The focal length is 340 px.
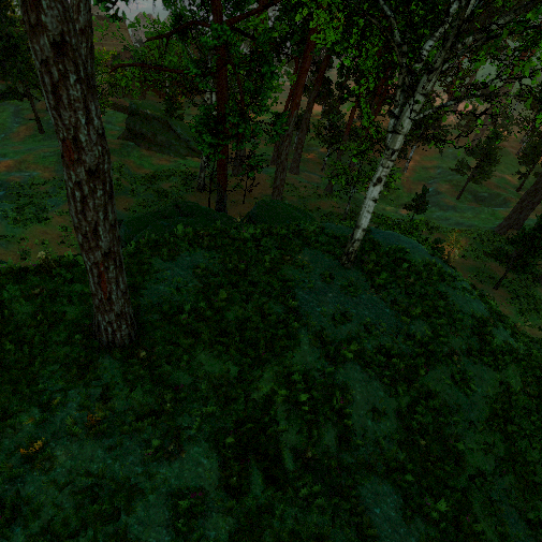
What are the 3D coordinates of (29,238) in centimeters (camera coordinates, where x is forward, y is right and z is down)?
(2152, -1543, -204)

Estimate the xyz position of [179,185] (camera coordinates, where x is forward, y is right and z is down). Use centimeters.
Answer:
(3255, -868, -811)

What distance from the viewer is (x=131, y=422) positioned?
7135 mm

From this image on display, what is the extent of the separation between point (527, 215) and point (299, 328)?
3415 cm

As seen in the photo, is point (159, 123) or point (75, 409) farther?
point (159, 123)

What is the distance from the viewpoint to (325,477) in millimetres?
7983

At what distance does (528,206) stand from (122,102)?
57175 millimetres

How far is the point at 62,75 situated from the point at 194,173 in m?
33.1

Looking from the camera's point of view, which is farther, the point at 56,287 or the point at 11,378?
the point at 56,287

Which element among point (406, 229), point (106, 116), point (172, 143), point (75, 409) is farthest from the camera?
point (106, 116)

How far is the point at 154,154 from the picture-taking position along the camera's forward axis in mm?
38520

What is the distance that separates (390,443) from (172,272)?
8.05 m

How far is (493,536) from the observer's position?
353 inches

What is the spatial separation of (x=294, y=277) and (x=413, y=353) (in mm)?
4377

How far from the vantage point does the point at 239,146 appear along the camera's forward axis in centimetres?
1528

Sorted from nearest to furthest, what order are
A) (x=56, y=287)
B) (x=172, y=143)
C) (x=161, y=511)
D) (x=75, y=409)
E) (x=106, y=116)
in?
(x=161, y=511)
(x=75, y=409)
(x=56, y=287)
(x=172, y=143)
(x=106, y=116)

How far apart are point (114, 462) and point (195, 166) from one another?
3569cm

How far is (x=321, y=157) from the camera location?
1957 inches

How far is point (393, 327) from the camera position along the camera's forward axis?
1119 cm

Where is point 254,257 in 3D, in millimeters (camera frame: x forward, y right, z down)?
(12185, -583, -484)

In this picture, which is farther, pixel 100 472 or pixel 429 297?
pixel 429 297

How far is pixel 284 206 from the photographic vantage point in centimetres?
1874

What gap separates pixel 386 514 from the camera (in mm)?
7856
